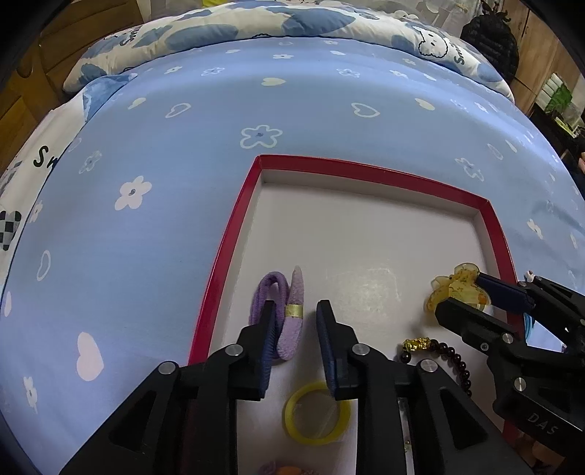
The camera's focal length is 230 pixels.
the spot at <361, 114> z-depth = 22.7 cm.
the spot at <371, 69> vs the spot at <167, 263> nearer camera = The spot at <167, 263>.
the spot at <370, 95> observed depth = 25.5 cm.
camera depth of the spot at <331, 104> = 23.4 cm.
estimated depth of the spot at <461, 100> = 32.0 cm.
